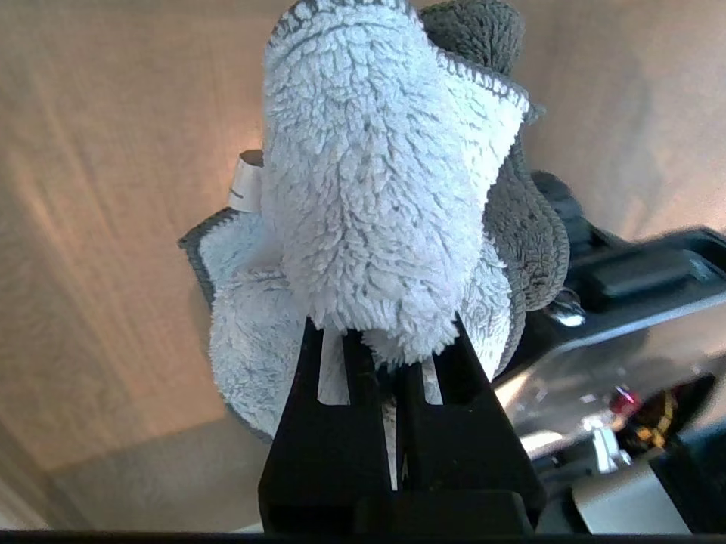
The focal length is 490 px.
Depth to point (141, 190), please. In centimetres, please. 35.6 centimeters
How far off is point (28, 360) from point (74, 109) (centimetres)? 22.2 centimeters
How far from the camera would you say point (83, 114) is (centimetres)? 31.1 centimeters
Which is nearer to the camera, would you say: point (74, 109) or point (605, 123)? point (74, 109)
